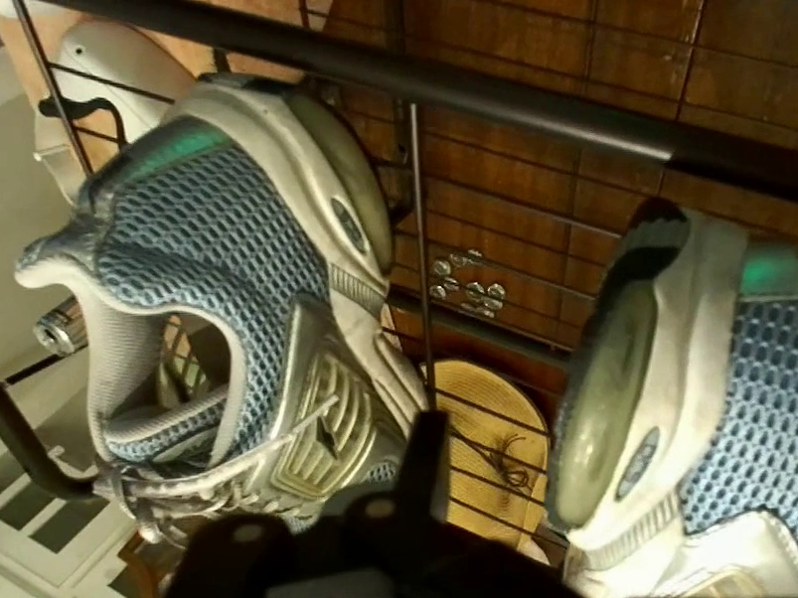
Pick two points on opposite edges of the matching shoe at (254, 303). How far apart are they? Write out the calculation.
Real span: about 12.1 cm
Endpoints: (91, 366), (392, 251)
Apparent span = sqrt((392 - 91)^2 + (366 - 251)^2) = 322 px
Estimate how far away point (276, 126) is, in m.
0.246
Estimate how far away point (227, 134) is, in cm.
24.1
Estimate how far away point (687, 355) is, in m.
0.179
